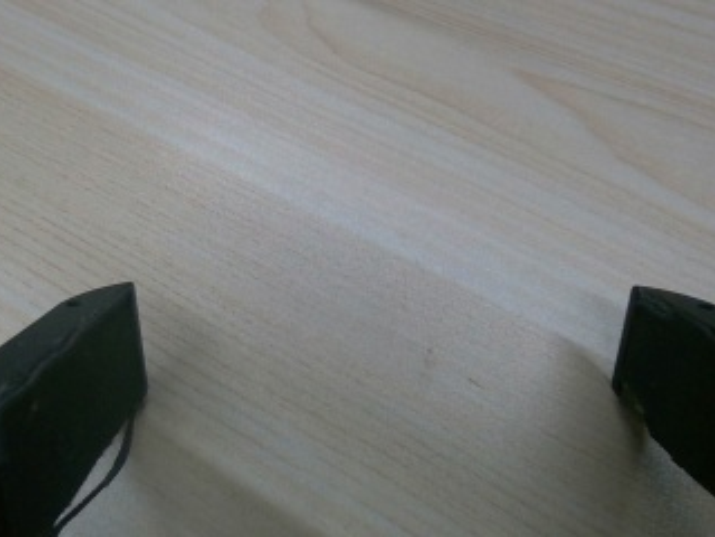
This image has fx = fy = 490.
Out of the point at (376, 379) and the point at (488, 195), which is closer in? The point at (376, 379)
Depth-wise, the point at (41, 345) or the point at (179, 204): which comes first? The point at (41, 345)
Estimate depth: the point at (242, 363). 11.4cm
Work out how far the point at (72, 354) is from the camera's viewpoint. 6.4cm
